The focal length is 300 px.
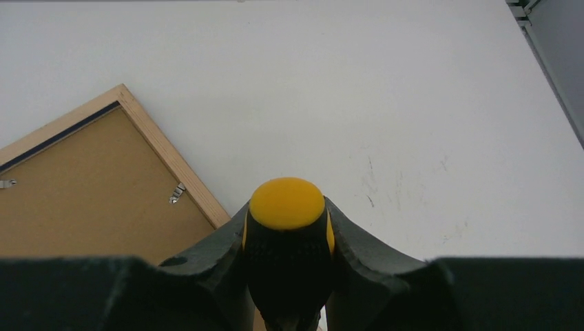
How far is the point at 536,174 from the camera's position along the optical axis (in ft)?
1.139

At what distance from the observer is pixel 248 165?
1.019 ft

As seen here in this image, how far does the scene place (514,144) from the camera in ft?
1.180

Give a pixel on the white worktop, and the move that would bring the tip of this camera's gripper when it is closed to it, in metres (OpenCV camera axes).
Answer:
(344, 83), offset (0.071, -0.117, 0.214)

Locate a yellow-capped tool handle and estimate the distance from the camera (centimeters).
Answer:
(288, 204), 10.2 centimeters

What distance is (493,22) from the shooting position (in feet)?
1.435

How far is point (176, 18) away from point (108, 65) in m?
0.102

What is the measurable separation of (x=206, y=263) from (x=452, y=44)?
0.461m

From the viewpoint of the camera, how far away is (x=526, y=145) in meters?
0.361

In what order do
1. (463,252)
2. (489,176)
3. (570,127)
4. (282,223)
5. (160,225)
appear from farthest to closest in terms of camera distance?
(570,127), (489,176), (463,252), (160,225), (282,223)

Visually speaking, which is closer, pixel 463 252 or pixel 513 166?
pixel 463 252

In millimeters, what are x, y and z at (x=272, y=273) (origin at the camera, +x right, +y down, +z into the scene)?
(-5, 34, 92)

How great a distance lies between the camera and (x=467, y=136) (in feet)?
1.166

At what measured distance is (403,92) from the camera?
14.51 inches

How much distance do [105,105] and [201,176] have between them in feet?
0.393

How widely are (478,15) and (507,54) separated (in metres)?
0.075

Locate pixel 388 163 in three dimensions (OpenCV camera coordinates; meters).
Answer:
(0.113, -0.001, 0.330)

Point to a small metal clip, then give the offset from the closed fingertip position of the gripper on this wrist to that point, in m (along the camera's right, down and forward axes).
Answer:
[177, 193], offset (-0.107, 0.011, 0.138)

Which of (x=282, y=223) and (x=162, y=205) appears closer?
(x=282, y=223)

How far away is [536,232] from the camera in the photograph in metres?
0.320
